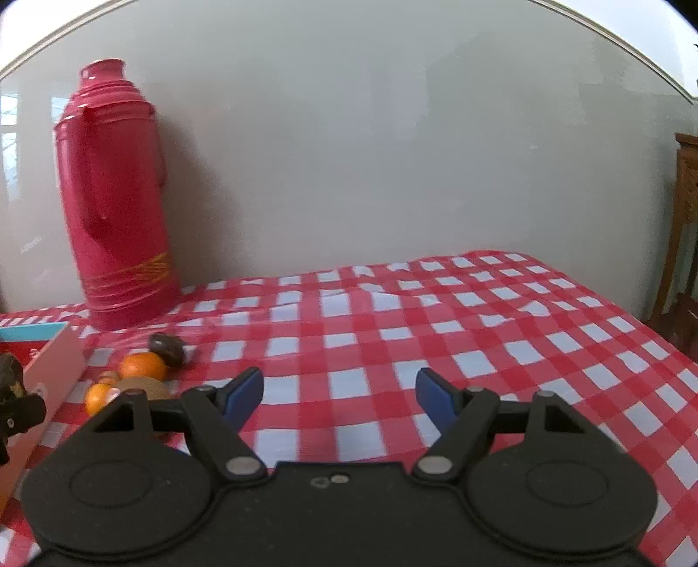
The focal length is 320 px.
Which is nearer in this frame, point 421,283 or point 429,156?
point 421,283

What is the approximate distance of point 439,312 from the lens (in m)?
0.352

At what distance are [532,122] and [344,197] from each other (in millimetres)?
386

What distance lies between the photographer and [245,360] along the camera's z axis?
0.964ft

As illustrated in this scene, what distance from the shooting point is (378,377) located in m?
0.264

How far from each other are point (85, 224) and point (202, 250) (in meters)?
0.221

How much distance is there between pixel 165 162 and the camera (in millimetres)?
422

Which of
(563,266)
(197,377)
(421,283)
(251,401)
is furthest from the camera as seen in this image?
(563,266)

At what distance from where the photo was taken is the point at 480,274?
448 millimetres

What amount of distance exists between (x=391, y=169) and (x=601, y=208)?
1.700 feet

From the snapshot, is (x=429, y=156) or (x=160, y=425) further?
(x=429, y=156)

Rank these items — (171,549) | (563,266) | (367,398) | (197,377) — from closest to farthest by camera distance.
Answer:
(171,549) < (367,398) < (197,377) < (563,266)

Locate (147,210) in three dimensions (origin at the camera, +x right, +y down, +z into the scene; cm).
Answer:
(-24.5, -10.9, 35.2)

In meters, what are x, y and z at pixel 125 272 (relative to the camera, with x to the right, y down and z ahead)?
(-0.264, -0.029, 0.339)

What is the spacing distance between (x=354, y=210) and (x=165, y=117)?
1.115ft

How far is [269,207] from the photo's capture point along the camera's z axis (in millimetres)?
477

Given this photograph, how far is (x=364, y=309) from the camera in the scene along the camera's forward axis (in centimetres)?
35.8

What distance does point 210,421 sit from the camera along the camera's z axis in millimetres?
72

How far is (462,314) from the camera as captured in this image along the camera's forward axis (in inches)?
13.69

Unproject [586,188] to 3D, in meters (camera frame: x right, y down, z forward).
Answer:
(0.528, -0.230, 0.518)

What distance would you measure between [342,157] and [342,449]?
0.405 metres

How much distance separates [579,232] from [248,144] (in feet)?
2.215
